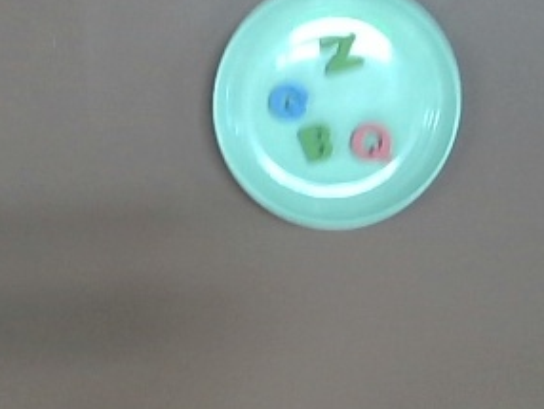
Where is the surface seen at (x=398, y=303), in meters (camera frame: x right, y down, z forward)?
(0.107, 0.084, 0.642)

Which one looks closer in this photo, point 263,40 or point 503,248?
point 263,40

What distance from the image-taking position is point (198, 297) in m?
0.631

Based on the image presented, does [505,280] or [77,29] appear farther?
[505,280]

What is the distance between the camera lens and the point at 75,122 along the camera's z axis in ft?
1.962

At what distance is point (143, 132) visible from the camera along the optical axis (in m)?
0.603

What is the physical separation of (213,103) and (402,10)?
0.167 metres

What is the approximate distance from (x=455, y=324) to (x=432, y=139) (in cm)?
16.3

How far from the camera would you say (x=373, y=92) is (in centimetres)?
60.6

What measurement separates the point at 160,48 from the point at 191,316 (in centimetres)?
22.8

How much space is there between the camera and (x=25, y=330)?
2.055 feet

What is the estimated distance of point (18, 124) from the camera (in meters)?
0.595

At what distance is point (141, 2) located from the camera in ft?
1.918

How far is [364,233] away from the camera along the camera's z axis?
24.76 inches

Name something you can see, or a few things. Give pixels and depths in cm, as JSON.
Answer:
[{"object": "pale green plate", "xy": [339, 99], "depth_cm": 60.6}]

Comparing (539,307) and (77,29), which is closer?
(77,29)

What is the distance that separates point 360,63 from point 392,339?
23.8 cm

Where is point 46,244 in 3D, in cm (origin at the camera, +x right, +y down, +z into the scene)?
(-19.1, 3.4, 61.4)
